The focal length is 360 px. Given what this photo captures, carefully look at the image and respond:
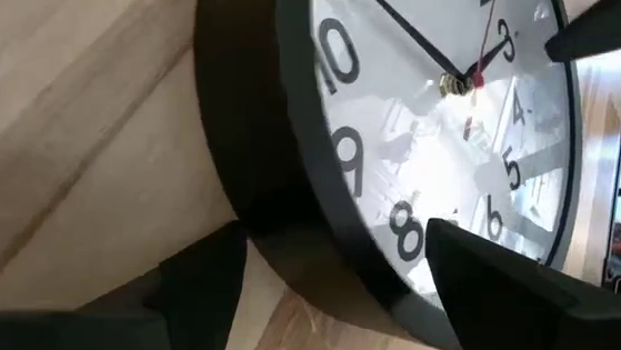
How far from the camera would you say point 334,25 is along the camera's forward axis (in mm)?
125

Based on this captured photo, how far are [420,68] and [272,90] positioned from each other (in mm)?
95

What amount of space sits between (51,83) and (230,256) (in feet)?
0.193

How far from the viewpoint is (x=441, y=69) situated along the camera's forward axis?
6.60 inches

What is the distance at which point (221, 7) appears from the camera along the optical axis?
0.096m

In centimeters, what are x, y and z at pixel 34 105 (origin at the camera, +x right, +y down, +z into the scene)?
(-6.3, -1.6, 8.1)

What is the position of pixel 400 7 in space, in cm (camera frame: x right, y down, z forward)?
(3.7, -7.0, 14.9)

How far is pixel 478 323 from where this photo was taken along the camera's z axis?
81 mm

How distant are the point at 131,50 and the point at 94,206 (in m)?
0.042

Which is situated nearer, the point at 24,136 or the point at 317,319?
the point at 24,136

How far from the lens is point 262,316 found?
4.63 inches

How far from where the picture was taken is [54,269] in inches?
3.25

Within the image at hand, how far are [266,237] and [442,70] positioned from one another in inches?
4.58

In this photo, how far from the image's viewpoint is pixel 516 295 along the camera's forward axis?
6.8 centimetres

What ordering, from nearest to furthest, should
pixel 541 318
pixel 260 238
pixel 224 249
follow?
pixel 541 318, pixel 224 249, pixel 260 238

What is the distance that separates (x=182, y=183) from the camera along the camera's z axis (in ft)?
0.335

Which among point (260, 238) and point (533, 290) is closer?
point (533, 290)

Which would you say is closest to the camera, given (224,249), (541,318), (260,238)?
(541,318)

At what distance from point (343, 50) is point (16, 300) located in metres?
0.117

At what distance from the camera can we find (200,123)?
4.17 inches

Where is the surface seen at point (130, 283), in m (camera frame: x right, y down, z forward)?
(-0.033, 0.020, 0.066)

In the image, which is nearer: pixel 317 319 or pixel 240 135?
pixel 240 135

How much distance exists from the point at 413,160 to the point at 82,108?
0.119 metres
